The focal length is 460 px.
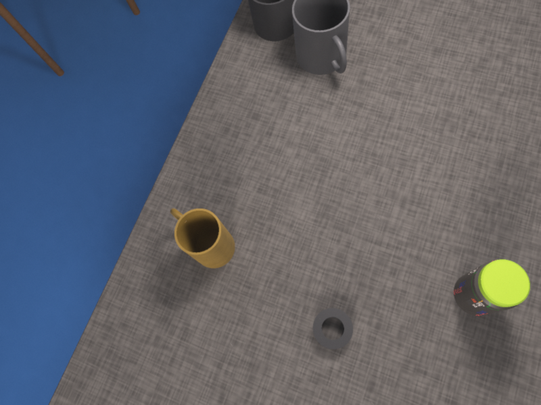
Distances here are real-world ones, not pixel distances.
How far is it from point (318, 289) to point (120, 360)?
12.54 inches

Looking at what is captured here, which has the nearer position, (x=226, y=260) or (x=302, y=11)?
(x=226, y=260)

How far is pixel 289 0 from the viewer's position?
767mm

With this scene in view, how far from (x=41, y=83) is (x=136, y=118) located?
0.431m

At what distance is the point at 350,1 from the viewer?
0.859 metres

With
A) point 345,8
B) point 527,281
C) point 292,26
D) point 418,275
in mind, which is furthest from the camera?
point 292,26

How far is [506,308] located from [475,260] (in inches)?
5.18

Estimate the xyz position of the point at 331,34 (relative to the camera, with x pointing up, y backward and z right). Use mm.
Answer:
(261, -718, 95)

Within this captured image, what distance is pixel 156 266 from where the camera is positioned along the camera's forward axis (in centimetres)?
74.1

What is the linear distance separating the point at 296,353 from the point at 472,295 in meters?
0.257

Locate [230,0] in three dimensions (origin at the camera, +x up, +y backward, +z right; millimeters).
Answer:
(787, -1797, -154)

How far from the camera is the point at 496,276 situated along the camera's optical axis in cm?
56.2

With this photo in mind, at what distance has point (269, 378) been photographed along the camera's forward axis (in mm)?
670

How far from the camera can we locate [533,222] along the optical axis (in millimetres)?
698

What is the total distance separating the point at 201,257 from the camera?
0.648 meters

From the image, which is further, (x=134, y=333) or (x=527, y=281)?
(x=134, y=333)

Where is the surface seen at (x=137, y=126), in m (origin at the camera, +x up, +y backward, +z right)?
(0.274, -1.666, -0.479)

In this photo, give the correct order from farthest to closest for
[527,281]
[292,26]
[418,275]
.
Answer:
[292,26]
[418,275]
[527,281]

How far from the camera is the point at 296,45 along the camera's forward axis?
784 millimetres

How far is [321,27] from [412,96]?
204mm

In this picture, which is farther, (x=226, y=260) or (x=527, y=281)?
(x=226, y=260)

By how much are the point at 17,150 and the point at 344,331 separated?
4.931ft

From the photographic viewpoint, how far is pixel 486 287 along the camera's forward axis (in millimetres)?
559
